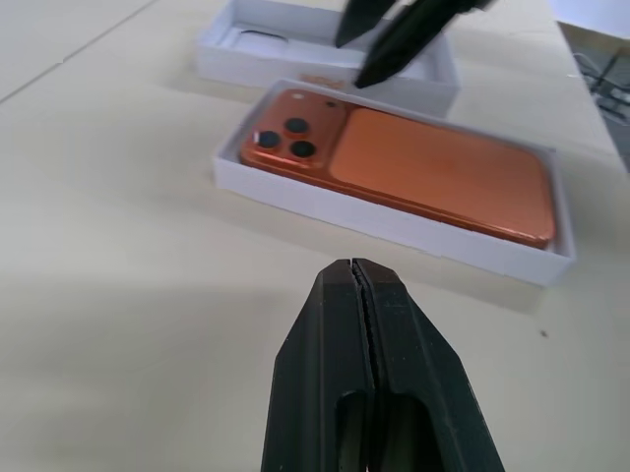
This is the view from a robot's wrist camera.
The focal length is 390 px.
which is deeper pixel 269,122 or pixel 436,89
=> That would be pixel 436,89.
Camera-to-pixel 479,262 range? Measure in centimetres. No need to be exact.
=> I'd estimate 17 centimeters.
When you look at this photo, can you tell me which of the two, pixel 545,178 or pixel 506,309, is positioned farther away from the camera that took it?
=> Pixel 545,178 is more distant.
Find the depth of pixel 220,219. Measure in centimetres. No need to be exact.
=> About 17 centimeters.
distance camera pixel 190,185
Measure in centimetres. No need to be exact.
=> Around 18 centimeters.
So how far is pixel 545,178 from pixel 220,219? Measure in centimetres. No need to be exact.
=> 16 centimeters
